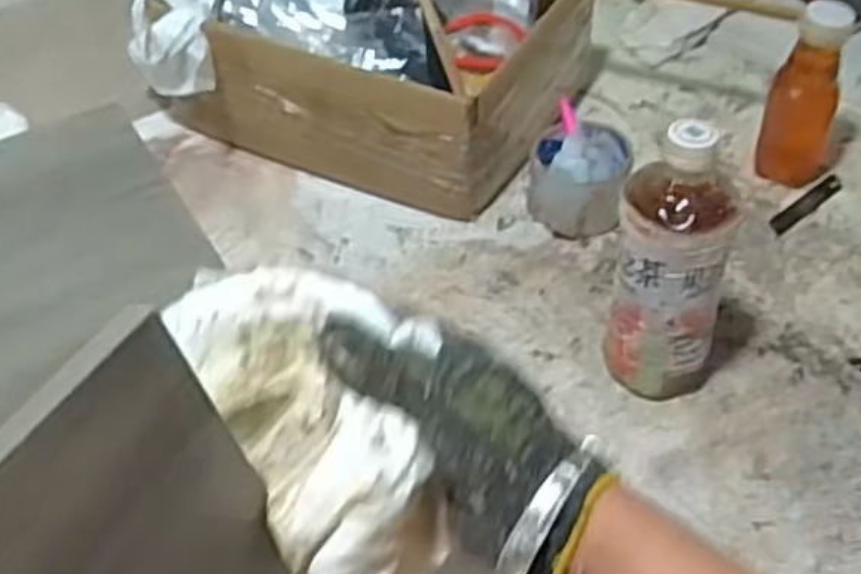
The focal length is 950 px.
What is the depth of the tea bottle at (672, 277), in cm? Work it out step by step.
Edge pixels: (700, 120), (640, 397)
True size ≈ 18.2 cm
Apparent size = √((700 − 640)² + (397 − 120)²) = 283 px
Depth = focal length × true size ÷ apparent size = 950 × 18.2 ÷ 283 = 61.1 cm
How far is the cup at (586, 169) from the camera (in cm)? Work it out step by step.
Edge pixels: (567, 100), (567, 239)
True size ≈ 11.3 cm
Apparent size = 239 − 100 = 139 px
Depth = focal length × true size ÷ apparent size = 950 × 11.3 ÷ 139 = 77.2 cm
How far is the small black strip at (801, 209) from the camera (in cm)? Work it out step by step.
Edge pixels: (771, 231), (840, 178)
True size ≈ 7.5 cm
Apparent size = √((840 − 771)² + (231 − 178)²) = 87 px
Depth = focal length × true size ÷ apparent size = 950 × 7.5 ÷ 87 = 81.9 cm
